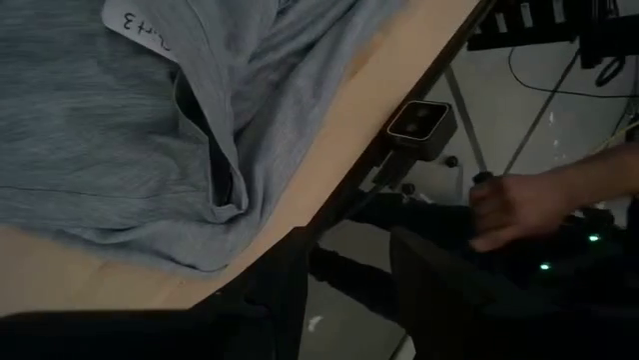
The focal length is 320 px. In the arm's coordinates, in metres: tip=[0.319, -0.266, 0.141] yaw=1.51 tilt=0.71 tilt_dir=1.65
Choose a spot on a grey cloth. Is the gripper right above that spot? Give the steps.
Grey cloth: pixel (110, 170)
Going straight down, the gripper lands at: (200, 170)
Gap right in the image: about -0.051 m
Gap up in the image: about 0.007 m
Image right, in the arm's axes = (cos(yaw), sin(yaw)) = (cos(1.51), sin(1.51)) = (0.061, 0.998)
Image up, in the arm's axes = (-sin(yaw), cos(yaw)) = (-0.998, 0.061)
Move = gap right * image right + gap up * image up = -0.051 * (0.061, 0.998) + 0.007 * (-0.998, 0.061) = (-0.010, -0.050) m
Target = tip + move = (0.319, -0.266) + (-0.010, -0.050) = (0.309, -0.316) m
Distance to move = sqrt((-0.010)^2 + (-0.050)^2) = 0.051 m
Lined up (within 0.02 m)? 0.051 >= 0.02, so no
